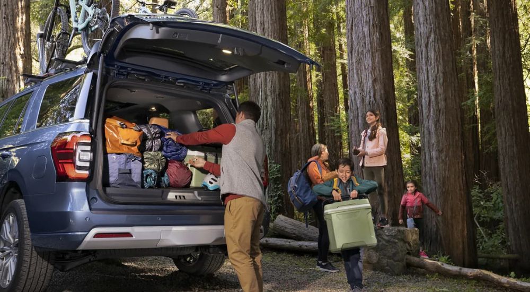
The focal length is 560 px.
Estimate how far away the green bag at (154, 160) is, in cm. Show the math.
Edges: (143, 161), (166, 161)
Physical size ~ 21.6 cm
Size in pixels = 166 - 143 = 23 px
Depth = focal length * physical size / size in pixels = 560 * 21.6 / 23 = 525.9 cm
